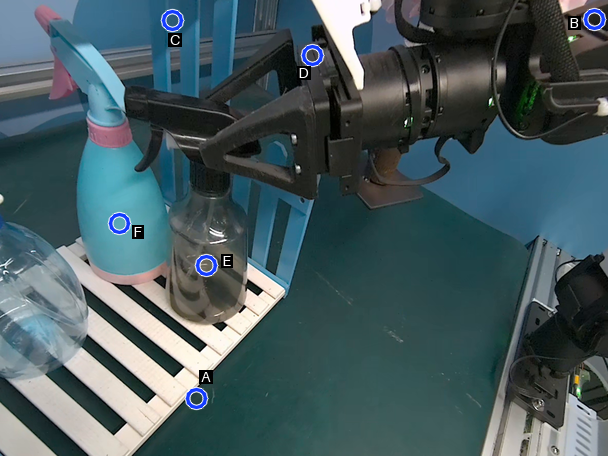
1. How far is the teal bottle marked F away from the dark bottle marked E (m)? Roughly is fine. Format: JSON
{"value_m": 0.09}
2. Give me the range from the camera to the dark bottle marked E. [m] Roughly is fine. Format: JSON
{"value_m": 0.31}
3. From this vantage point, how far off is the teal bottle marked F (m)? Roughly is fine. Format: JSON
{"value_m": 0.32}
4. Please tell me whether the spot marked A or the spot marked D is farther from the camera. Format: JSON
{"value": "spot marked A"}
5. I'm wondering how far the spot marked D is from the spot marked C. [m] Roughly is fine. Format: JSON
{"value_m": 0.18}
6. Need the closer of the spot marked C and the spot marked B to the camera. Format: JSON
{"value": "spot marked B"}
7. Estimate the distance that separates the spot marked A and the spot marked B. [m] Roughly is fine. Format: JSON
{"value_m": 0.40}
